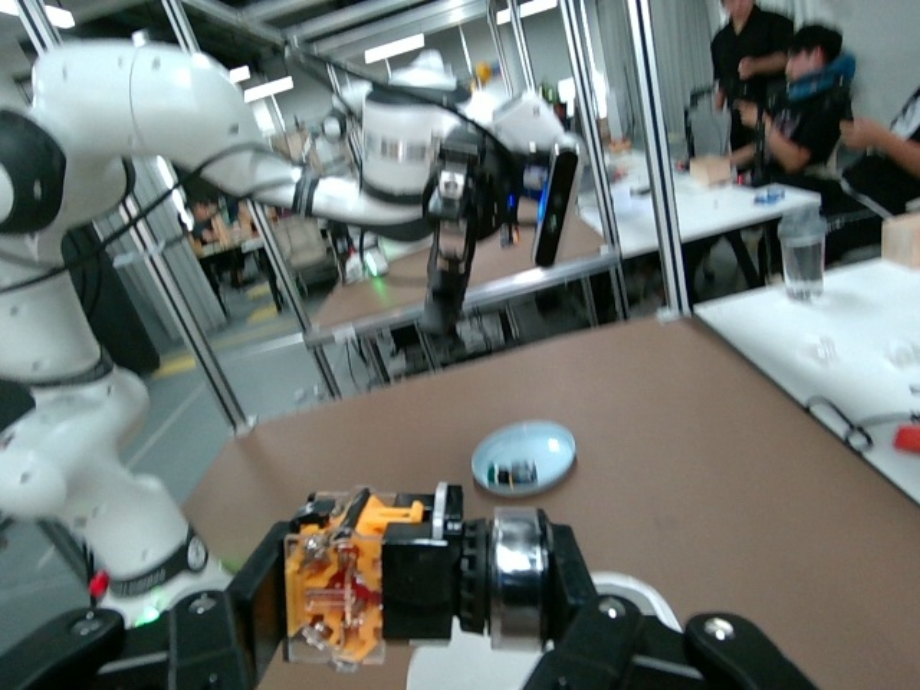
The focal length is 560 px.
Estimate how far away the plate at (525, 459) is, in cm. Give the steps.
True size ~ 18.1 cm
Edge pixels: (472, 472), (574, 446)
Size in pixels = sqrt((574 - 472)**2 + (472 - 446)**2) = 105 px
Depth = focal length * true size / size in pixels = 560 * 18.1 / 105 = 96.5 cm
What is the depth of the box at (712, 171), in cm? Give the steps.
True size ~ 19.2 cm
Edge pixels: (690, 171), (730, 171)
Size in pixels = 730 - 690 = 40 px
Depth = focal length * true size / size in pixels = 560 * 19.2 / 40 = 268.8 cm
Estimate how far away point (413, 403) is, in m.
1.308
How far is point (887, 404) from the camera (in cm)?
86.5
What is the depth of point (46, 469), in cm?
62.0
